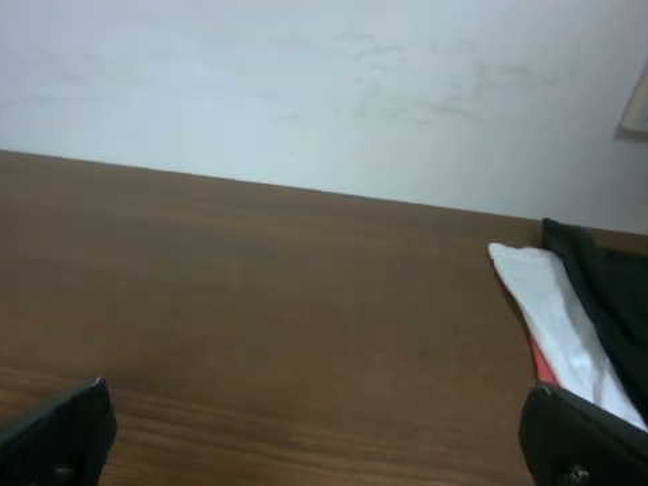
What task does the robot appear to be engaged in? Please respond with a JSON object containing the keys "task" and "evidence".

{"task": "possibly handling or sorting pieces of cloth, though no grasp is under way", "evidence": "the gripper is open and several pieces of fabric lie at the right of the view"}

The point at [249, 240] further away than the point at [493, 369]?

Yes.

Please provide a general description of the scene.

The view shows a mostly bare brown wooden surface set against a pale wall with faint marks. Dark, white and red pieces of fabric lie together at the right side, and part of a light-edged object is visible on the wall at the upper right. Two black gripper fingers appear at the lower corners of the view.

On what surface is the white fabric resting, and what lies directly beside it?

The white fabric rests on the brown wooden surface, next to a piece of dark fabric.

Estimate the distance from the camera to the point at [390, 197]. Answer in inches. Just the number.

25.2

